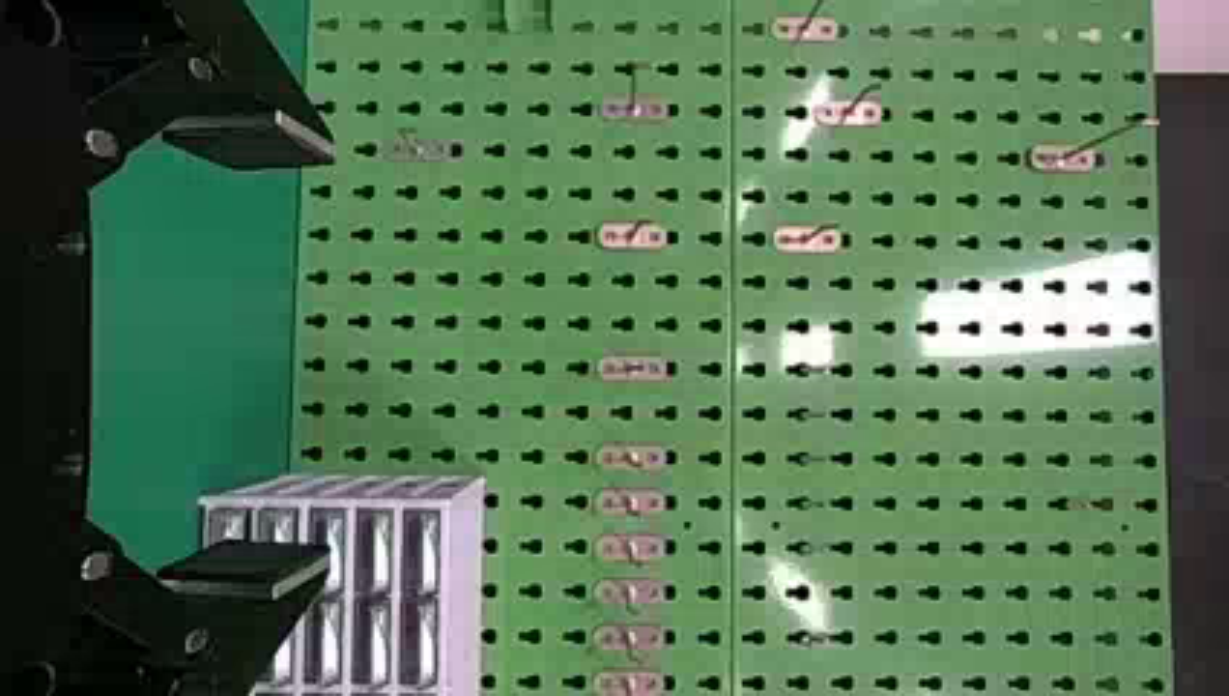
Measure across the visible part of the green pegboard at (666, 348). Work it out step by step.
Real span ≈ 98.7 cm
Edge pixels: (300, 348), (1157, 348)
Apparent span = 1157 - 300 = 857 px
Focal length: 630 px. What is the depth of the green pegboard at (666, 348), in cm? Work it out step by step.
Depth = focal length · real span / apparent span = 630 · 98.7 / 857 = 72.6 cm
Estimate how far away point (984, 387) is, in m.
0.713
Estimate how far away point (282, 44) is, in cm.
67.8
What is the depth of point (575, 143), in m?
0.724
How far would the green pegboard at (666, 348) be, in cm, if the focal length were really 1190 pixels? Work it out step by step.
Depth = focal length · real span / apparent span = 1190 · 98.7 / 857 = 137.1 cm
